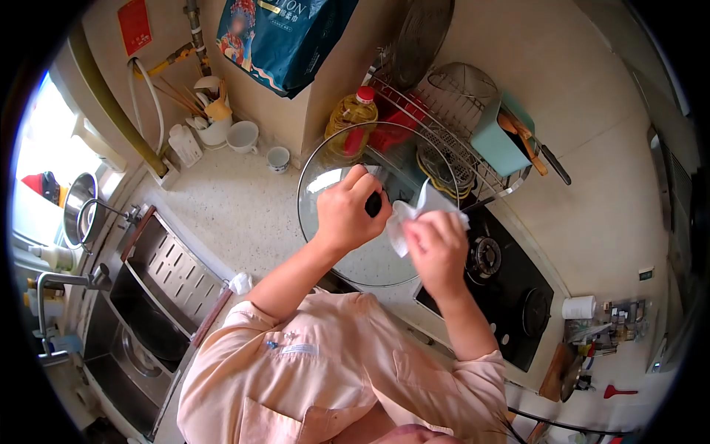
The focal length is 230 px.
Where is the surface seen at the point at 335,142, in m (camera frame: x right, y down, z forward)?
(-0.058, -0.199, 0.509)

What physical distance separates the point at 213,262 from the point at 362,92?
0.522 meters

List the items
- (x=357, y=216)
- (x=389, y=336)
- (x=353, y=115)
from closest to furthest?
(x=357, y=216), (x=389, y=336), (x=353, y=115)

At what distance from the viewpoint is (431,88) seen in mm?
520

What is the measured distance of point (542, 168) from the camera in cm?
32.1

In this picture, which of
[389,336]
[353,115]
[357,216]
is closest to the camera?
[357,216]

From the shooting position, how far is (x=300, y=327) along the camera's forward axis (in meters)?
0.272

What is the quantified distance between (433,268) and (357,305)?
0.661 ft

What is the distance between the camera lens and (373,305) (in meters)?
0.413

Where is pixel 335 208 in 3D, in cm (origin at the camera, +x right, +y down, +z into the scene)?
(-2.7, -2.1, 26.0)

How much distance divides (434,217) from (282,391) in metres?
0.254

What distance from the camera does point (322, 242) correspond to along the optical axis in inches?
11.54

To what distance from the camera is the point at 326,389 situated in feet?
0.589

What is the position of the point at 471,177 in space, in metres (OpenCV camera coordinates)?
(0.335, -0.146, 0.614)

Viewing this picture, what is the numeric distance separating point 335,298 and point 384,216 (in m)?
0.267

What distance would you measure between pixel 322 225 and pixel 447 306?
20.3cm

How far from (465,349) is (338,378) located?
0.222 metres

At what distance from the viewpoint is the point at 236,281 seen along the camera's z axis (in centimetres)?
46.3

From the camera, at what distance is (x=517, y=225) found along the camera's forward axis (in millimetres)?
838

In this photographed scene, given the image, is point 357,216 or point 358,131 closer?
point 357,216

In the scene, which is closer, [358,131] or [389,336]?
[389,336]

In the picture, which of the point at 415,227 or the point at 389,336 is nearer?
the point at 415,227

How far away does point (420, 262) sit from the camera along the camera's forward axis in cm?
27.8
